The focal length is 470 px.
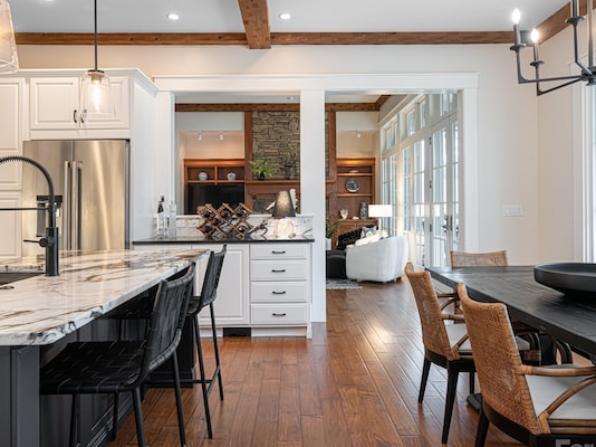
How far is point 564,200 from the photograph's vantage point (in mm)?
4242

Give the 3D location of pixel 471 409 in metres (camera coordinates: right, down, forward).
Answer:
(0.97, 1.03, 2.59)

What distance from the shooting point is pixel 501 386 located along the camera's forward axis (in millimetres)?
1556

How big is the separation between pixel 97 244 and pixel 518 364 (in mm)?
3569

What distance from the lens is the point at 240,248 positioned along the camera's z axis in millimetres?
4292

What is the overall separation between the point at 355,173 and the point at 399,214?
7.65ft

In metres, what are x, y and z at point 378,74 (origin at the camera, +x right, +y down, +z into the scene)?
(0.81, -1.49, 4.77)

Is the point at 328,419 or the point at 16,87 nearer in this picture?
the point at 328,419

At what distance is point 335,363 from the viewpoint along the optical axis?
3.46 meters

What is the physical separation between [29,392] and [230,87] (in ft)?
13.4

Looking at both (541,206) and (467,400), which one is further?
(541,206)

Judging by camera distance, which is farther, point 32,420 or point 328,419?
point 328,419

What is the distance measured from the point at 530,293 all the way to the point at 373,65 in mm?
3264

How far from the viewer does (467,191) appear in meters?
4.72

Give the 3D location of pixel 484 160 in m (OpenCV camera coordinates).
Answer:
(1.88, -0.63, 4.74)

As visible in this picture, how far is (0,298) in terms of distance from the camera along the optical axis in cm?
143

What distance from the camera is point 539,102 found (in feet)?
15.3

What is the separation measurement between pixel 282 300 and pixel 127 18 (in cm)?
291

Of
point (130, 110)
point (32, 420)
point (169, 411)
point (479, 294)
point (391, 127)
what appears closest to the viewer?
point (32, 420)

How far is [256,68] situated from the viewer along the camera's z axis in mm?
4820

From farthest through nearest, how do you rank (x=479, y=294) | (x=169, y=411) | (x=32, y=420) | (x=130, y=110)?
(x=130, y=110), (x=169, y=411), (x=479, y=294), (x=32, y=420)

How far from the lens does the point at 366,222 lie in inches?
431

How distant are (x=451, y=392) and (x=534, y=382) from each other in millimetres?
571
